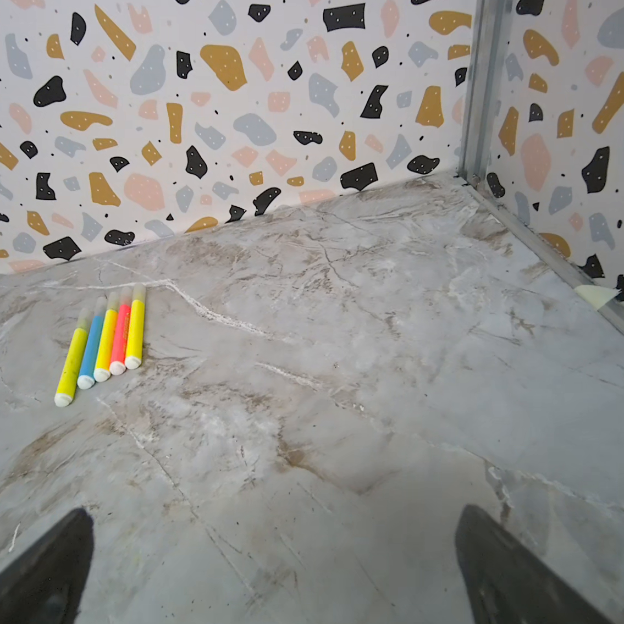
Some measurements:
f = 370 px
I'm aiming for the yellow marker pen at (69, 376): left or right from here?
left

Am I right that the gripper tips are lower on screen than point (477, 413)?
yes

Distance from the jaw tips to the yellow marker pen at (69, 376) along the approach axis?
0.247 m

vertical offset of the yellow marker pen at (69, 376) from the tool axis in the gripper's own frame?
down 0.132 m

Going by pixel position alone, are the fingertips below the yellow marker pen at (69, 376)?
yes

